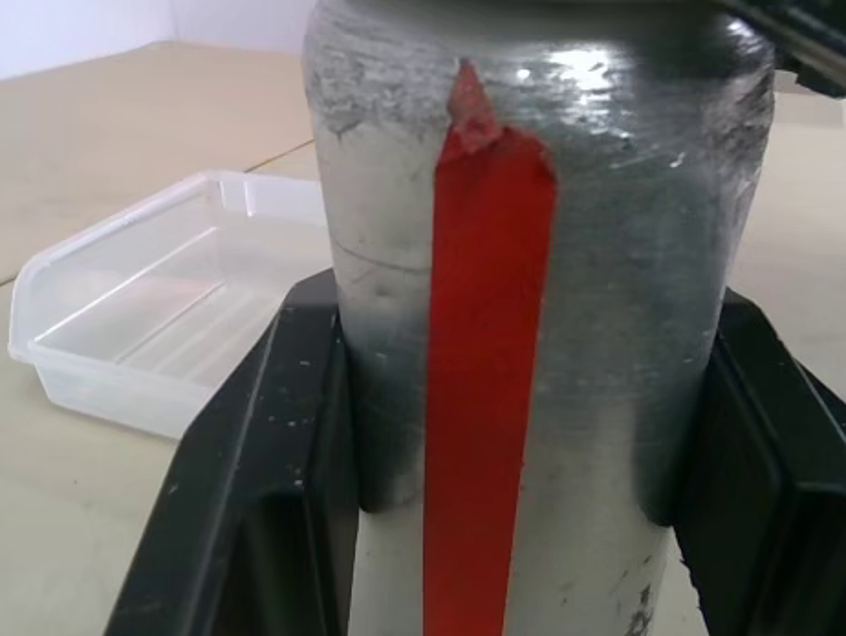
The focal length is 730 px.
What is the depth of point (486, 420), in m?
0.064
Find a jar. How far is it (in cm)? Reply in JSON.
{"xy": [533, 330], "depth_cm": 6.1}
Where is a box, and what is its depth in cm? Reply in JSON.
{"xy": [167, 301], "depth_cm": 26.8}
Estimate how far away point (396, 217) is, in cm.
6.2
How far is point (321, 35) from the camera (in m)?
0.063
